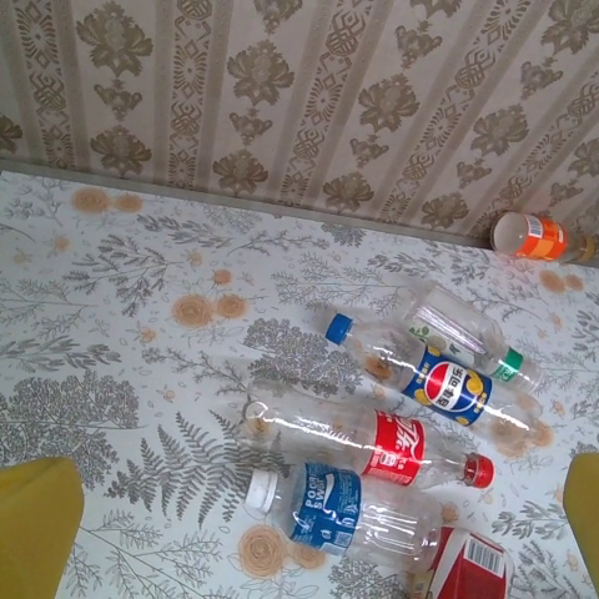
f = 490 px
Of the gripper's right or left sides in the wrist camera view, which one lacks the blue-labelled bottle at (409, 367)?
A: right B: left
B
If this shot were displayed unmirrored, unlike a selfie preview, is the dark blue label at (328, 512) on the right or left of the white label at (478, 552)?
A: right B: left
B
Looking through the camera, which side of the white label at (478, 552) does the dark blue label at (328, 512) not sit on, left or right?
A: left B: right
B
